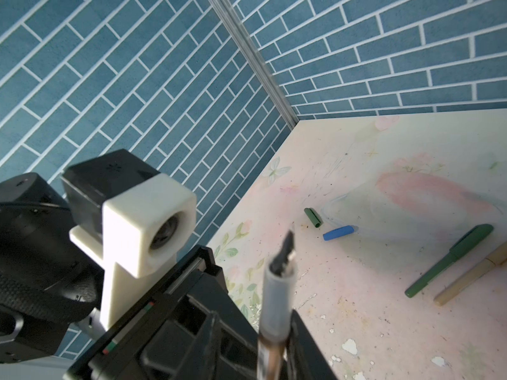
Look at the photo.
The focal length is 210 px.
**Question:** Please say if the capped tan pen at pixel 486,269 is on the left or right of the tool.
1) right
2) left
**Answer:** 1

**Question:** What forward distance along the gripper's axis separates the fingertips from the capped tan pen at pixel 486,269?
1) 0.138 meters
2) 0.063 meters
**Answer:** 1

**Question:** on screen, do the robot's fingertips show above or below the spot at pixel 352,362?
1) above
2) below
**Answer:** 1

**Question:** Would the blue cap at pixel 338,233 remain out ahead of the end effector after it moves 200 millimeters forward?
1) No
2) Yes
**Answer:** 2

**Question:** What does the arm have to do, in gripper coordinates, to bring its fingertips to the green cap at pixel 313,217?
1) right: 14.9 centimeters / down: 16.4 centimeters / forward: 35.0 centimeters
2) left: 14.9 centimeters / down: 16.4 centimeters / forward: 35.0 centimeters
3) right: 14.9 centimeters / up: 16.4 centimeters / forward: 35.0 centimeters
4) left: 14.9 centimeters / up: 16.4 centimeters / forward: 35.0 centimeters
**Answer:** 1

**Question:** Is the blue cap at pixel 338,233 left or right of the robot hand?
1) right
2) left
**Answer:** 1

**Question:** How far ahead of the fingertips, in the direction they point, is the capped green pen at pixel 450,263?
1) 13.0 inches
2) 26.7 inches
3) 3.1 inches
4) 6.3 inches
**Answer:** 4

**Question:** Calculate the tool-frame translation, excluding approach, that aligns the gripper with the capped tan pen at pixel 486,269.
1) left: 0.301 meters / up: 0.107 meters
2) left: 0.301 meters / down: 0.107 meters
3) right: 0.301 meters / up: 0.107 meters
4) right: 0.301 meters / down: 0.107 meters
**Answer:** 4

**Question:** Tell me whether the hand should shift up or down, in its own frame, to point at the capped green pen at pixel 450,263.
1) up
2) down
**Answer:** 2

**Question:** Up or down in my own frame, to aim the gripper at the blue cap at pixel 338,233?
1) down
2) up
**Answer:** 1

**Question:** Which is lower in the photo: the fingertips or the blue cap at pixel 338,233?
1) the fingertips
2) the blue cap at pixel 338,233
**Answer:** 1

